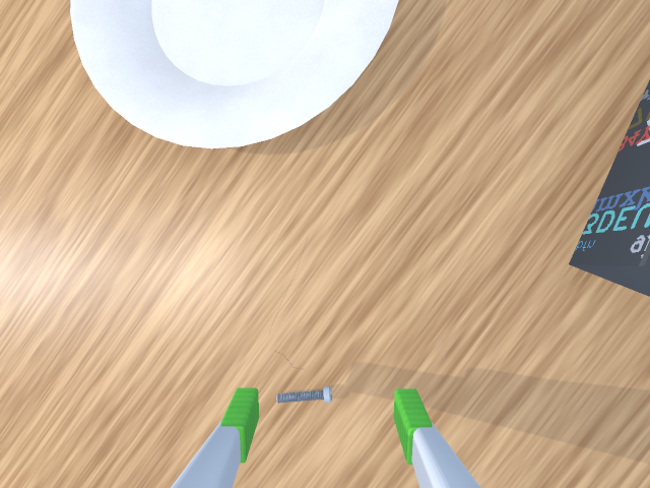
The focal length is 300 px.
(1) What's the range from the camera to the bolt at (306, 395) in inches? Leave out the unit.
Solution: 5.2
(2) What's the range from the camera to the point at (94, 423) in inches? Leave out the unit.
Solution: 5.8
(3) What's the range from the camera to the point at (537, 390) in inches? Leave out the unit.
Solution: 4.8
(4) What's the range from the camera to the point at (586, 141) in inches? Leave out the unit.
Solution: 4.9
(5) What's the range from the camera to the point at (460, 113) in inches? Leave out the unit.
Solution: 5.2
